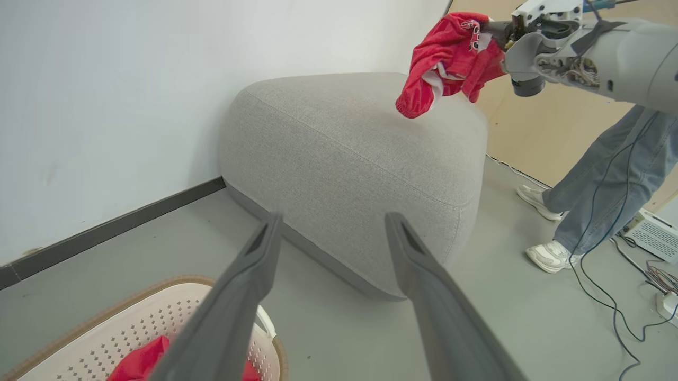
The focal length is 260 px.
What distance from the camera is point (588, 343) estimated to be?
2.341ft

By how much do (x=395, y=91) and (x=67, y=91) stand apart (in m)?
0.694

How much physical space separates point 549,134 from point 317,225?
69.74 inches

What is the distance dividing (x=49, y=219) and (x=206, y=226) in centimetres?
27.8

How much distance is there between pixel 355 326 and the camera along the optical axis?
0.549 m

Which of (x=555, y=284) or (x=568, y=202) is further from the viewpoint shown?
(x=568, y=202)

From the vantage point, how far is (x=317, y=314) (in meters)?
0.544

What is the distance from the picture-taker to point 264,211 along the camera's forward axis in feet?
2.012

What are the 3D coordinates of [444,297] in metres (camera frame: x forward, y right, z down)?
(0.066, 0.028, 0.029)

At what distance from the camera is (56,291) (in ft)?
1.401

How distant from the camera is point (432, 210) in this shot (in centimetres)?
41.9

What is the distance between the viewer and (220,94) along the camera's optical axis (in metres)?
0.569

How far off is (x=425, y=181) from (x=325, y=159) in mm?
174

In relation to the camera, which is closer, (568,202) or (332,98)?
(332,98)

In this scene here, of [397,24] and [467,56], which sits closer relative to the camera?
[467,56]

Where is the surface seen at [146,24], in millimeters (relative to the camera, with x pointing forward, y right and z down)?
(382, -290, -244)

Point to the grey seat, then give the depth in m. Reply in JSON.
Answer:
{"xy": [359, 159], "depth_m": 0.449}

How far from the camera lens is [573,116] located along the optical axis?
148.6cm
